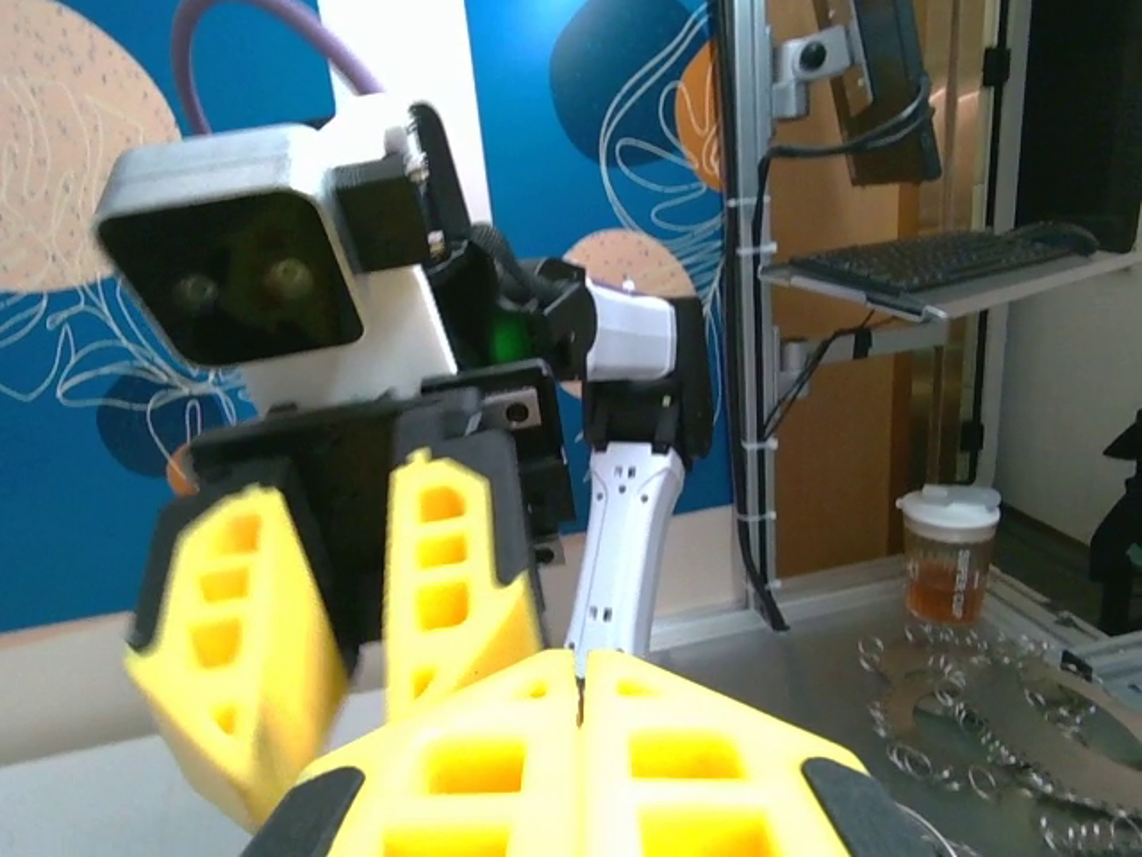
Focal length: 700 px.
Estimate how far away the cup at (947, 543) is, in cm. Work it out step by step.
Actual span: about 14.6 cm
Edge pixels: (943, 623), (950, 486)
Span in pixels = sqrt((950 - 943)^2 + (623 - 486)^2) = 137 px
Depth = focal length * actual span / span in pixels = 700 * 14.6 / 137 = 74.6 cm
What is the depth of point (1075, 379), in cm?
219.2
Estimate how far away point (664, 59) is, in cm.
65.4
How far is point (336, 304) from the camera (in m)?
0.15
